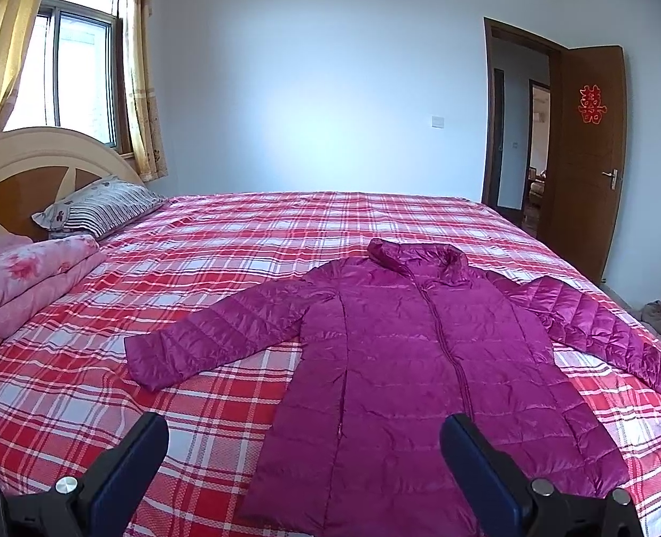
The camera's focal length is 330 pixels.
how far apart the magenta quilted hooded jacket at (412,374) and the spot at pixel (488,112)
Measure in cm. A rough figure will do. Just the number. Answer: 257
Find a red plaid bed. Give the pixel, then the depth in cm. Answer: (86,380), 35 centimetres
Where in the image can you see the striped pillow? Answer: (101,209)
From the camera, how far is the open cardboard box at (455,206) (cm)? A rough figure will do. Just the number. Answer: Not in view.
